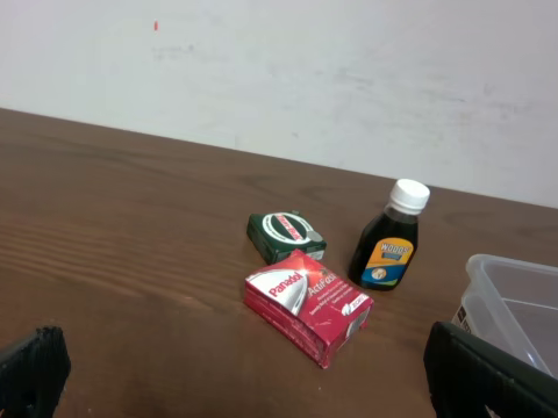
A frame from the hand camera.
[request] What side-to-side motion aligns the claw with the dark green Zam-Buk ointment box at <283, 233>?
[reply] Looks like 4.6 centimeters to the right.
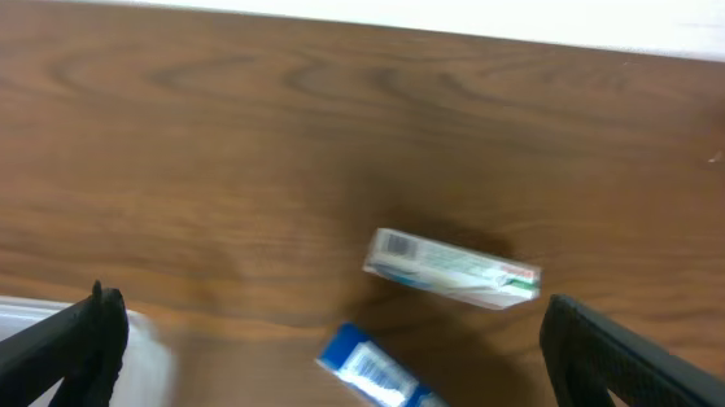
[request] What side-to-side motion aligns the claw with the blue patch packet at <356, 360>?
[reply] Looks like 1.2 centimeters to the right.
